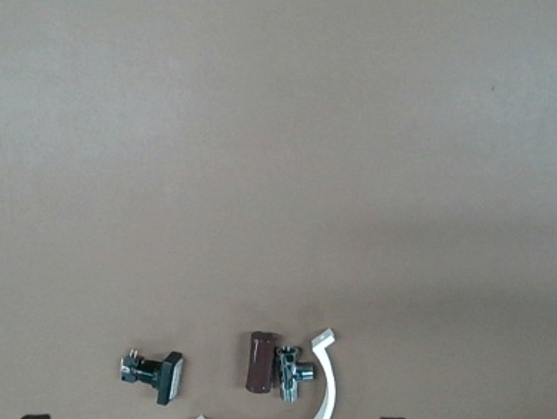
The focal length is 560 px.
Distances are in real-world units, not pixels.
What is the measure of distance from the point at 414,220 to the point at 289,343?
19.1cm

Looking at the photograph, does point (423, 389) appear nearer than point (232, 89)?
No

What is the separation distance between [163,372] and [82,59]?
0.338 meters

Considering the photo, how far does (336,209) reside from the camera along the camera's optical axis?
1.953 feet

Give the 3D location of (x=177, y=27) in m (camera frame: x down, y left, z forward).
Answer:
(-0.184, 0.103, 0.568)

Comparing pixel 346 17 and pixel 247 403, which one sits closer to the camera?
pixel 346 17

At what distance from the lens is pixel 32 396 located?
0.600 meters

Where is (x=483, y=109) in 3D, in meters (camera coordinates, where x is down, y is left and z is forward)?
(-0.103, -0.213, 0.592)

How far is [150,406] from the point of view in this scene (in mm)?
608

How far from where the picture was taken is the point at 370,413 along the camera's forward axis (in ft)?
2.036

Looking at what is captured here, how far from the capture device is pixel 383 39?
580mm

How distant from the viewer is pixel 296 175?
1.934 feet

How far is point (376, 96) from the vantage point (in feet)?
1.920

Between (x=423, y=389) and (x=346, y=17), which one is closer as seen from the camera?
(x=346, y=17)

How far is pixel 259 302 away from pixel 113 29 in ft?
1.059

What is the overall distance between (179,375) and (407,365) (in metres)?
0.255

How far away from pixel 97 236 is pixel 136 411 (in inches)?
7.99

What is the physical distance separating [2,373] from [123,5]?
422 millimetres

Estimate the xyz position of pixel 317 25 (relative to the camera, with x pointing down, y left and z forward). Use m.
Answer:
(-0.187, -0.039, 0.575)

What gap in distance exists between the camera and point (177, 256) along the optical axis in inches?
23.32

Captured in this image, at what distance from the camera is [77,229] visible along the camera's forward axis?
1.917ft
